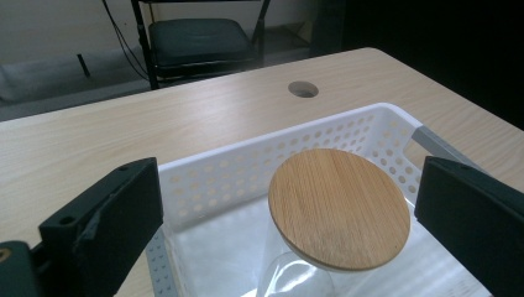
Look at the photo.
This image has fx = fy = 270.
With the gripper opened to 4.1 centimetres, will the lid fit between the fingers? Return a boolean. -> false
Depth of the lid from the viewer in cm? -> It's 12.6 centimetres away.
